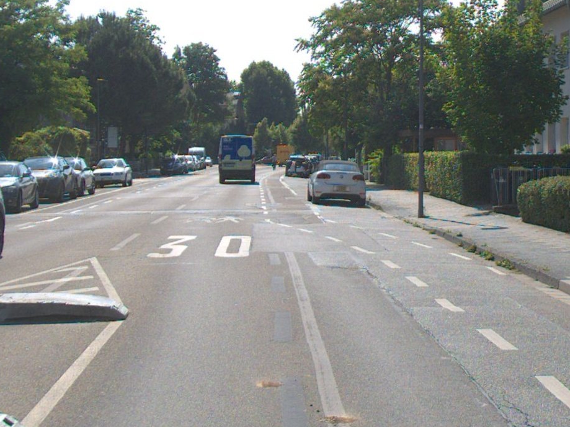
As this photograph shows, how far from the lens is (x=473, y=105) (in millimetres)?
29792

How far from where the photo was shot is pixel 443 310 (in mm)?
10698

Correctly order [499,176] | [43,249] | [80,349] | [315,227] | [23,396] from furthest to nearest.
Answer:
[499,176]
[315,227]
[43,249]
[80,349]
[23,396]

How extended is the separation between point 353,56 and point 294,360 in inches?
1873

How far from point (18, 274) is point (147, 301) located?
12.7 feet

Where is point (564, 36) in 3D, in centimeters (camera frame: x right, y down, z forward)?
(1042, -630, 3643)

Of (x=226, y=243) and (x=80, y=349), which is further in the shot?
(x=226, y=243)

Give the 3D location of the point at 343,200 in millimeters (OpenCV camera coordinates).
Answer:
(1894, -392, 32548)

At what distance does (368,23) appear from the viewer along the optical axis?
5033 centimetres

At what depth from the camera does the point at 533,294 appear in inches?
474

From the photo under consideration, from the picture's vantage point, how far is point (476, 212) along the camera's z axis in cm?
2729

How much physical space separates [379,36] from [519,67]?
21108 millimetres

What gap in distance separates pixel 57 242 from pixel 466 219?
34.8ft

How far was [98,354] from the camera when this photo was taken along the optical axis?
842 cm

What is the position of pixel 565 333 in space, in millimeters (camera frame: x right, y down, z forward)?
(2627, 1073, 9275)

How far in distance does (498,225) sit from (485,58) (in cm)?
895

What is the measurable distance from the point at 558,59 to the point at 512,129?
8.17m

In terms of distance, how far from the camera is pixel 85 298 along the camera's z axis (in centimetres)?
1173

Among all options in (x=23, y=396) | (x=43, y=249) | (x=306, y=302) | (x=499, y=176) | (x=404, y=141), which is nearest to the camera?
(x=23, y=396)

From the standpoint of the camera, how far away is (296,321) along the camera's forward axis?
990cm

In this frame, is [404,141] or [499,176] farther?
[404,141]

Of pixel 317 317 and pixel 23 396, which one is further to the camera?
pixel 317 317

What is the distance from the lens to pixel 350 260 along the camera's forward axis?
15750mm
